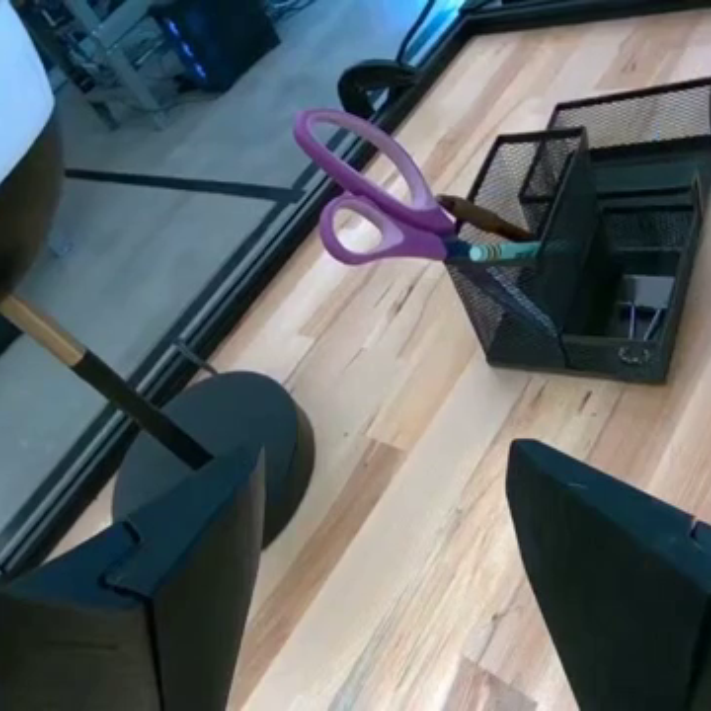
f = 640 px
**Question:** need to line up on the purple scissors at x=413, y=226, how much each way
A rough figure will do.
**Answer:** 3 cm right and 1 cm up should do it.

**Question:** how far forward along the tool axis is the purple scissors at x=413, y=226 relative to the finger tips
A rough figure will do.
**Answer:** About 24 cm along the axis.

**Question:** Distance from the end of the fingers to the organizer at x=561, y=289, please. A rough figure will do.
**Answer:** About 28 cm straight-line.

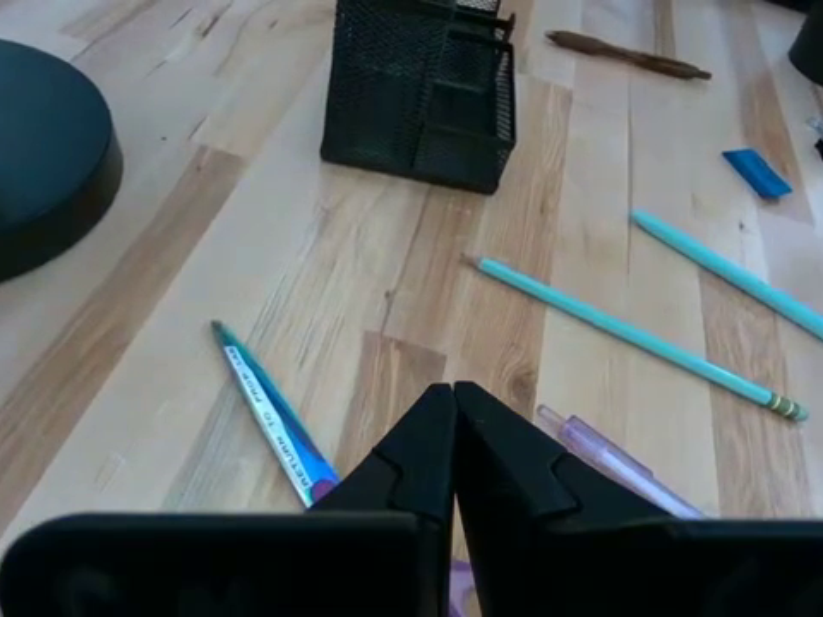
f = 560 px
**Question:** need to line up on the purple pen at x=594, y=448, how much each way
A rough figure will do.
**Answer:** 7 cm right and 8 cm down should do it.

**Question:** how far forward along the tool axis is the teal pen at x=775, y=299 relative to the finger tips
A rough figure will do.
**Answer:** About 20 cm along the axis.

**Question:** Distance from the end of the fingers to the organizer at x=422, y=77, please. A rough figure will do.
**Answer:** About 21 cm straight-line.

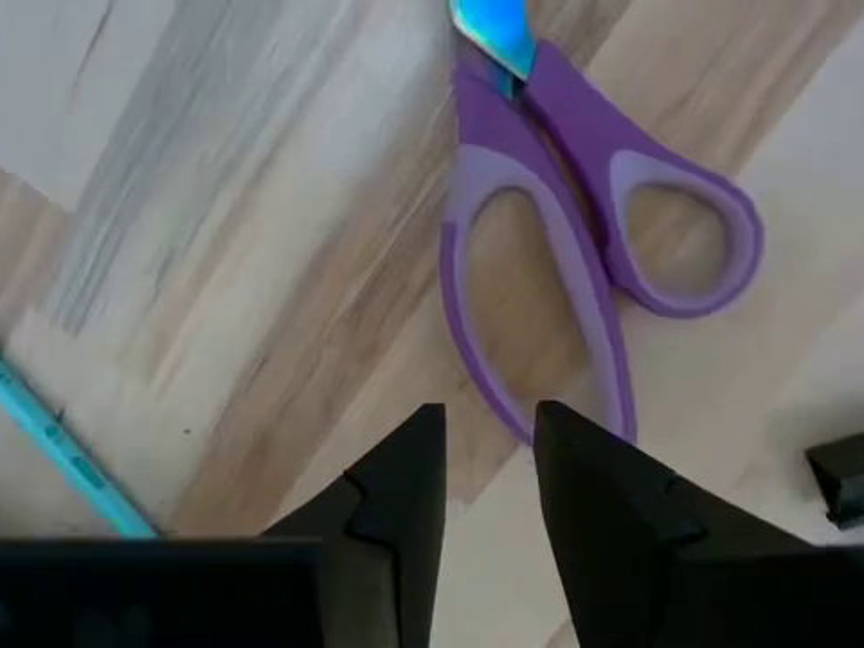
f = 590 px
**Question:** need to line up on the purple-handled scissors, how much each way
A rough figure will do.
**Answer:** 1 cm right and 6 cm up should do it.

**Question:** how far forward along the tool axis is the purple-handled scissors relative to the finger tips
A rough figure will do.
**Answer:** About 5 cm along the axis.

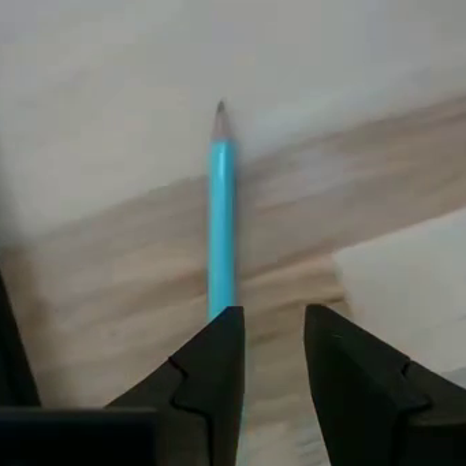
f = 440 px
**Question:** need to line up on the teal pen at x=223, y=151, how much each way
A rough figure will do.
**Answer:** 1 cm left and 4 cm up should do it.

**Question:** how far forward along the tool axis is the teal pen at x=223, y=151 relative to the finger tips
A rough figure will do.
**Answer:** About 4 cm along the axis.

